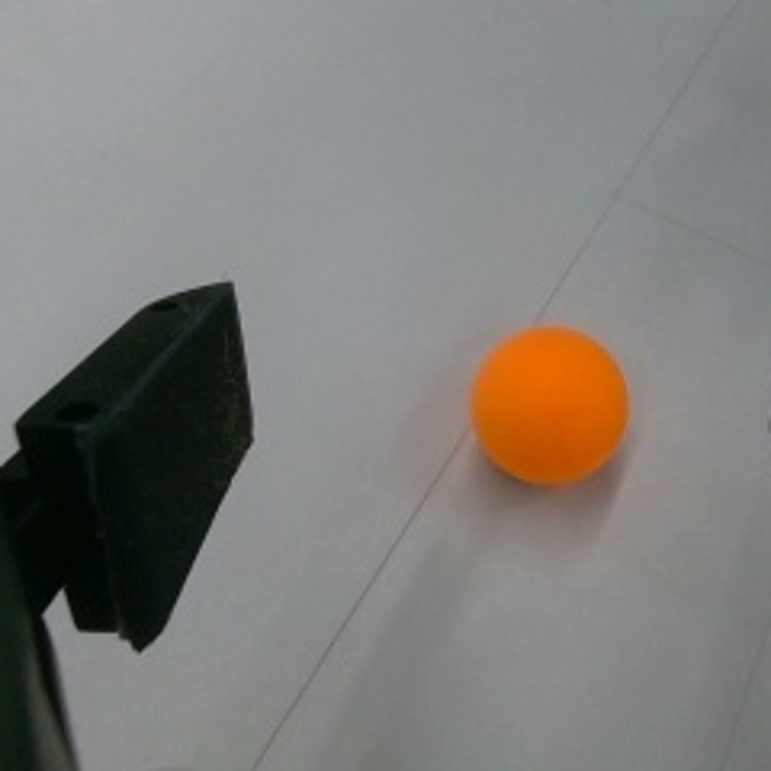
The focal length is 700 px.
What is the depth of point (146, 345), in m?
0.08
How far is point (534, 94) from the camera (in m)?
0.27
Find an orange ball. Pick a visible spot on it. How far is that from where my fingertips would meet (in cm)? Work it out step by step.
Where the fingertips would meet: at (499, 355), depth: about 10.8 cm
Orange ball: at (550, 403), depth: about 16.1 cm
Ahead = object depth - fingertip depth = 16.1 - 10.8 = 5.3 cm
Right of the fingertips: about 1.4 cm
Down from the fingertips: about 0.9 cm
Distance = sqrt(ahead^2 + right^2 + down^2) = sqrt(5.3^2 + 1.4^2 + 0.9^2) = 5.6 cm
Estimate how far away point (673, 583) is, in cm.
17.9
